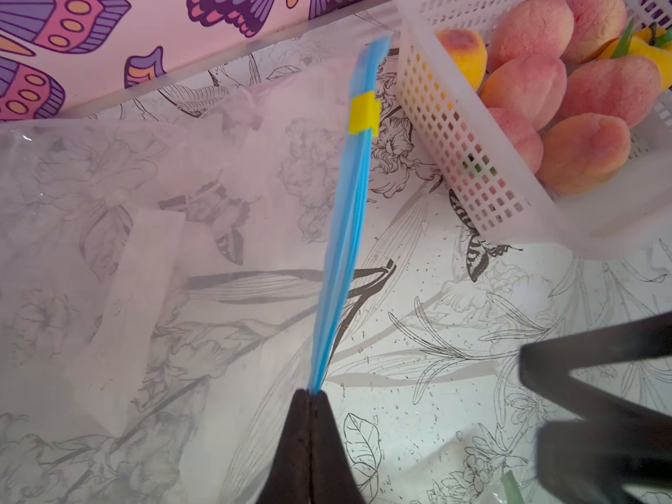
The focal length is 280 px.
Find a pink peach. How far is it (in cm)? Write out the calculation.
Position in the image: (525, 86)
Edge pixels: (496, 70), (561, 100)
Size in pixels = sqrt((561 - 496)^2 + (100 - 70)^2) = 72 px
True size ≈ 6.4 cm
Depth = focal length * true size / size in pixels = 280 * 6.4 / 72 = 24.9 cm
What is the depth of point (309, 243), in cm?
26.8
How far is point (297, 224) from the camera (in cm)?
27.3
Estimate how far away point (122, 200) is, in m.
0.26
